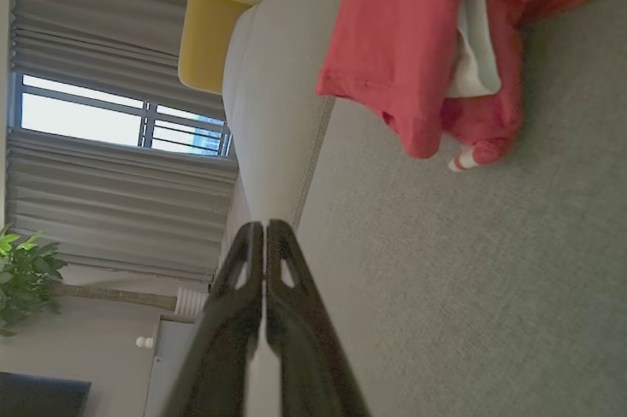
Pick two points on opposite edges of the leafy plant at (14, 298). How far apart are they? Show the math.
Physical span ≈ 71.2 cm
Edge pixels: (9, 336), (22, 242)
Span in the image = √((22 − 9)² + (336 − 242)²) = 95 px
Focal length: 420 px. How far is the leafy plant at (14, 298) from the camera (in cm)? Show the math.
Distance from the camera = focal length × physical span ÷ span in the image = 420 × 71.2 ÷ 95 = 314.8 cm
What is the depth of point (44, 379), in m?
2.756
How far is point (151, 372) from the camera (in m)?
2.683
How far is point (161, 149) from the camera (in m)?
3.864
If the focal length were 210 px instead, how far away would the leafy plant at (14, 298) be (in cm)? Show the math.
Distance from the camera = focal length × physical span ÷ span in the image = 210 × 71.2 ÷ 95 = 157.4 cm
